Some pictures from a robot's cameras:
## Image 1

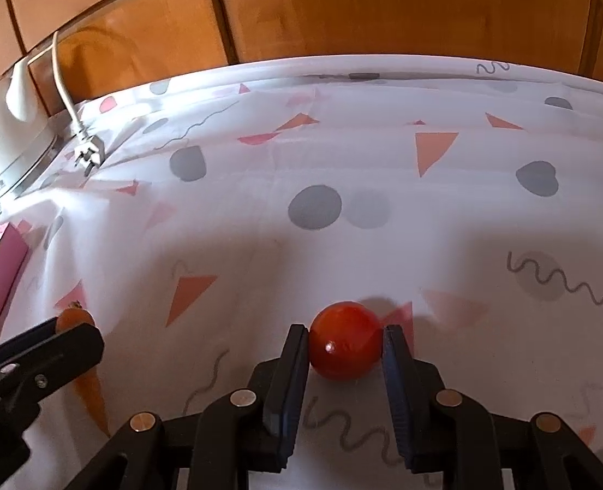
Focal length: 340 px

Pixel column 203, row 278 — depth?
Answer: 17.1 cm.
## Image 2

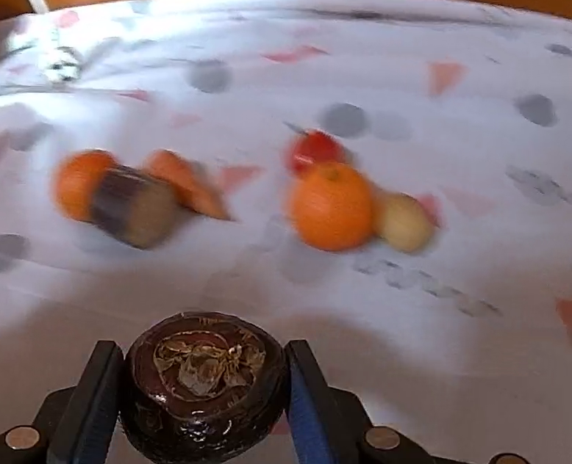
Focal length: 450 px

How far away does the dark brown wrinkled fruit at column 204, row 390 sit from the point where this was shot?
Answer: 9.9 cm.
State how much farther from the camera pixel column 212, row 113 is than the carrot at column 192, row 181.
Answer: 6.4 cm.
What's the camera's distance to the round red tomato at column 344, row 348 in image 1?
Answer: 10.9 cm.
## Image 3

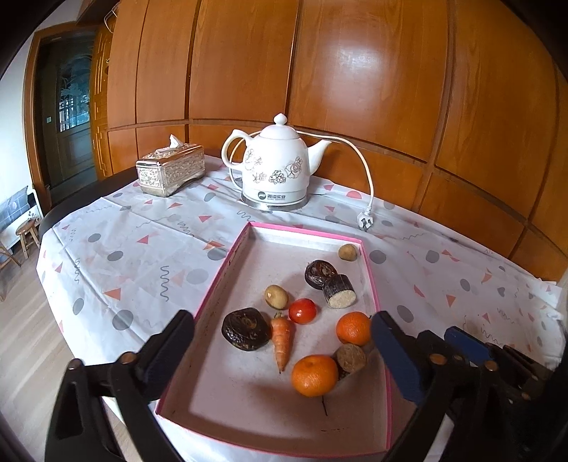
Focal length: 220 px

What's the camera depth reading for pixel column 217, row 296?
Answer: 24.3 cm.
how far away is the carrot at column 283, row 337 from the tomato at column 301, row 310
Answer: 3.6 cm.
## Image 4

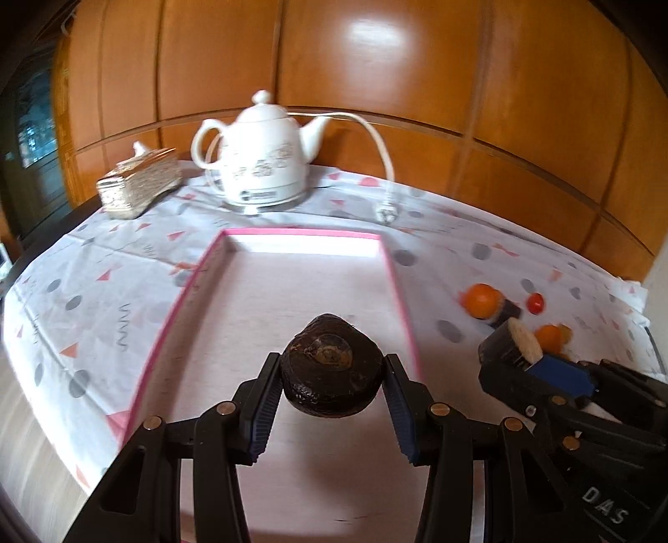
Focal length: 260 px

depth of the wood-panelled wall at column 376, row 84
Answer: 34.7 cm.
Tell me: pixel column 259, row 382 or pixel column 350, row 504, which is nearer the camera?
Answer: Pixel column 259, row 382.
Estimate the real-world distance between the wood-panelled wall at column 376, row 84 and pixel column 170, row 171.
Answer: 45.0 cm.
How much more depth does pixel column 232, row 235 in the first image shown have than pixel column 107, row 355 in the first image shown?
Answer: 4.1 cm.
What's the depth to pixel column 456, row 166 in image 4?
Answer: 41.0 cm.
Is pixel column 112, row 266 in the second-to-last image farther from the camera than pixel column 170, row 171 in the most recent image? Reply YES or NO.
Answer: NO.
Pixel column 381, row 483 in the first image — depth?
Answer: 9.4 cm.
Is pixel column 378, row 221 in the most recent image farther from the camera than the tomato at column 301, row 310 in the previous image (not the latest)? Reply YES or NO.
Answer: YES.
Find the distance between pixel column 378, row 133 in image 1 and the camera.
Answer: 18.6 cm.
